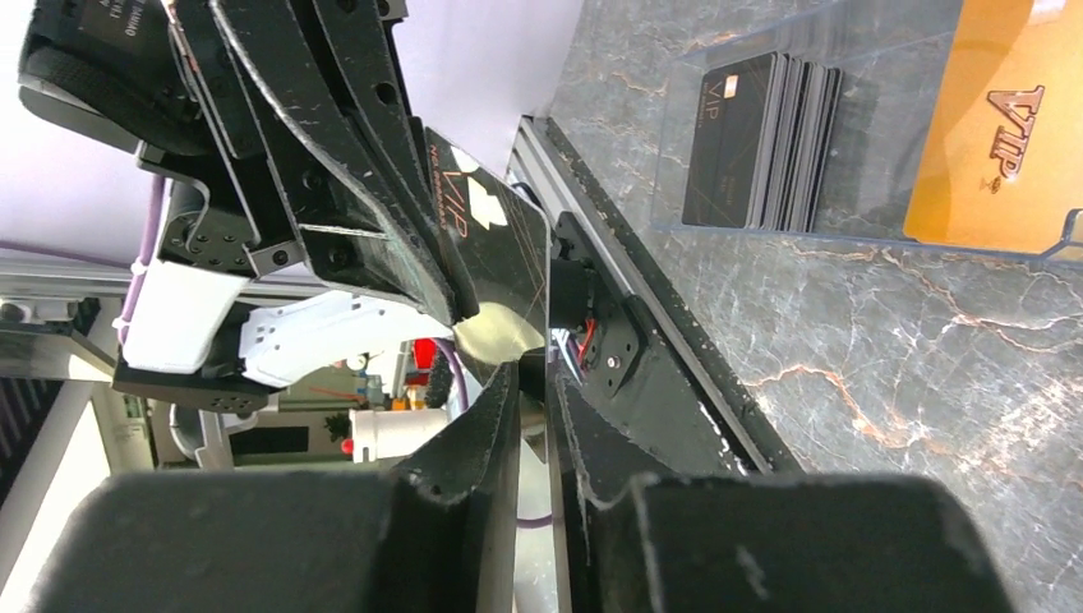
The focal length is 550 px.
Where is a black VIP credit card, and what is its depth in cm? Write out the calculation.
Pixel: (742, 86)
Edges: (720, 226), (746, 61)
Size in pixels = sqrt((746 - 720)^2 + (226 - 61)^2) = 167 px
Physical size ≈ 8.5 cm
Distance = focal length * physical size / size in pixels = 550 * 8.5 / 167 = 28.0 cm
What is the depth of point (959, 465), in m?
0.218
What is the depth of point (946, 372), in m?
0.224
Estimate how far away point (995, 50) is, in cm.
18.1
